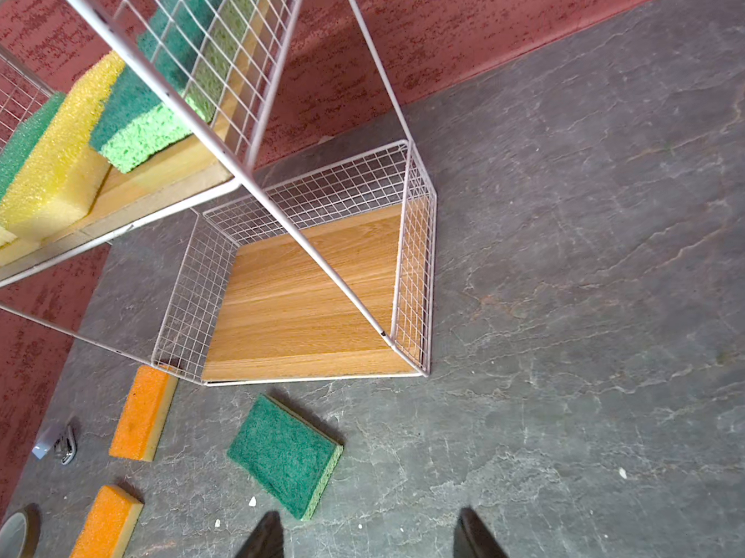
To line up with the bottom board at <293, 331>, should the gripper head left or head right? Answer: left
Tell me whether the bottom board at <293, 331> needs to go down or up in the image to reach the green sponge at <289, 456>. Answer: down
Right or left — which way should the gripper go to back away from the green sponge? Answer: right
